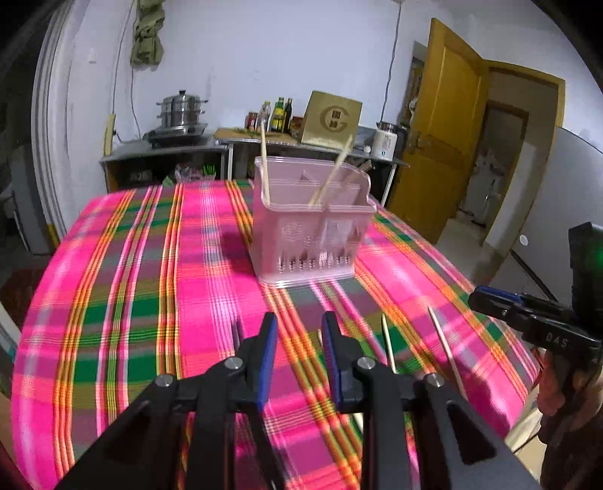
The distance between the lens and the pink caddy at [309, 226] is 263 mm.
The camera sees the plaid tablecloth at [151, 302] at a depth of 235 mm.
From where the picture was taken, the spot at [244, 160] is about 1388 mm away.
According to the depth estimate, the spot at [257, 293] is 281 mm from the camera.
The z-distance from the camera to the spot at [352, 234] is 293 mm.
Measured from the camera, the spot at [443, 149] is 1396 mm away.
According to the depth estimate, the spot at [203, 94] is 1153 mm from the camera.
